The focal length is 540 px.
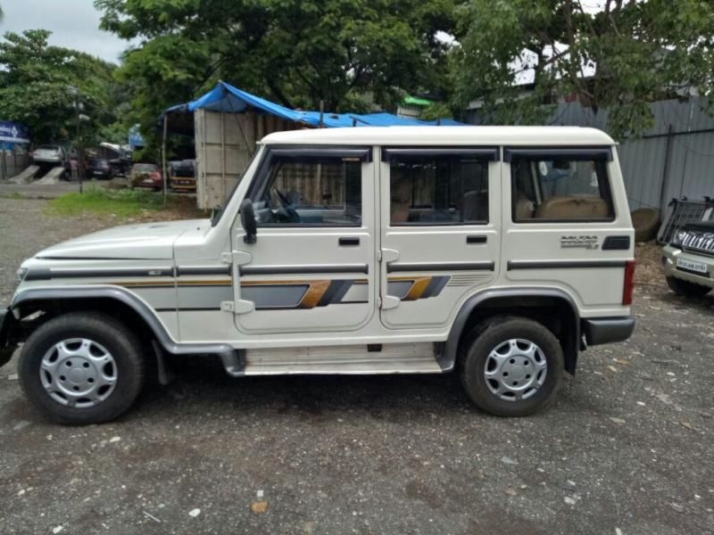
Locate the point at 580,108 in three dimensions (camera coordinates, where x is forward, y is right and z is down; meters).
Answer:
(12.70, 5.22, -3.72)

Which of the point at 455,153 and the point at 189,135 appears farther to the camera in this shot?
the point at 189,135

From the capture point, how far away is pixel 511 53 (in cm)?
1048

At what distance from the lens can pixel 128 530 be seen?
278 centimetres

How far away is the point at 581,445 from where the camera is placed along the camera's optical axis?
12.2 feet

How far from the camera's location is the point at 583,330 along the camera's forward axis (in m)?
4.05

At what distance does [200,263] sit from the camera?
364 cm

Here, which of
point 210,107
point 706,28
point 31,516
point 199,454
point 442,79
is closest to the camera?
point 31,516

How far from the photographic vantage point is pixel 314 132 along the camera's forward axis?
12.2ft

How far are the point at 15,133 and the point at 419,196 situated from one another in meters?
33.9

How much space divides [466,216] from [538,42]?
8598 mm

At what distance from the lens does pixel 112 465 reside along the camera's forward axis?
333 centimetres

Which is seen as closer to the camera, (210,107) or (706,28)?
(706,28)

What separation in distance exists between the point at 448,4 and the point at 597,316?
14468 millimetres

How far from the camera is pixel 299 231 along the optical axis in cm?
367

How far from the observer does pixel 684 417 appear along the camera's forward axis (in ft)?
13.8

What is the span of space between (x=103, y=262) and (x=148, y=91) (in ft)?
44.3

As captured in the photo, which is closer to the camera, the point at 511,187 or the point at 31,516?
the point at 31,516

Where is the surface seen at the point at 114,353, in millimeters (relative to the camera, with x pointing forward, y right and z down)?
(3660, -1631, 580)

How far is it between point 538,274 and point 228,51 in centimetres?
1341

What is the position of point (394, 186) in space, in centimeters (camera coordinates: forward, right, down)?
(375, 26, -56)

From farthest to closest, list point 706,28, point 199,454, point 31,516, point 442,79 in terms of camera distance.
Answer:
point 442,79
point 706,28
point 199,454
point 31,516

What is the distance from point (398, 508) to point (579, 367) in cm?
281
